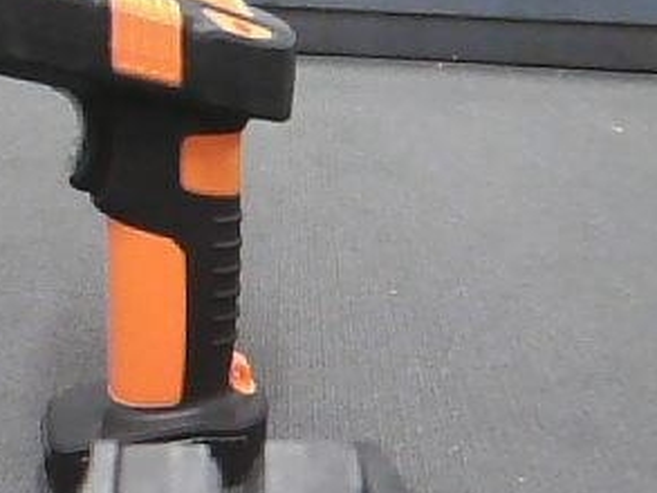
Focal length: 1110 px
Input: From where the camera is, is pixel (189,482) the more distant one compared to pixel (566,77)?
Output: Nope.
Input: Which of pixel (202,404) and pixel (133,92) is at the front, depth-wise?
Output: Pixel (133,92).
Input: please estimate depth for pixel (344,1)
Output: 95.3 centimeters.
